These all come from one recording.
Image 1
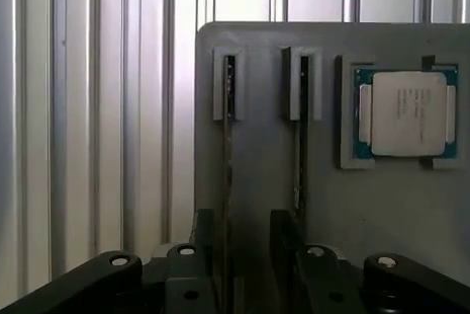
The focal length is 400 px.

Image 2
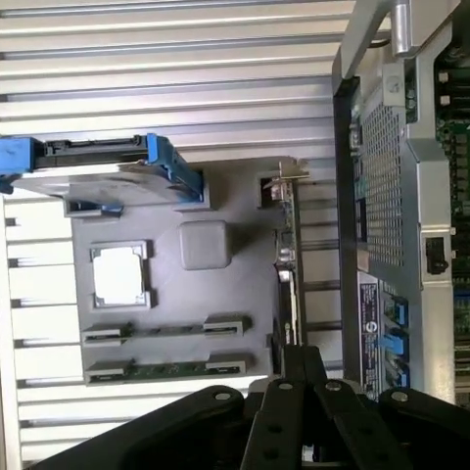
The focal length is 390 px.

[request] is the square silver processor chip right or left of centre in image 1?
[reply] right
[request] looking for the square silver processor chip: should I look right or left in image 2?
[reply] left
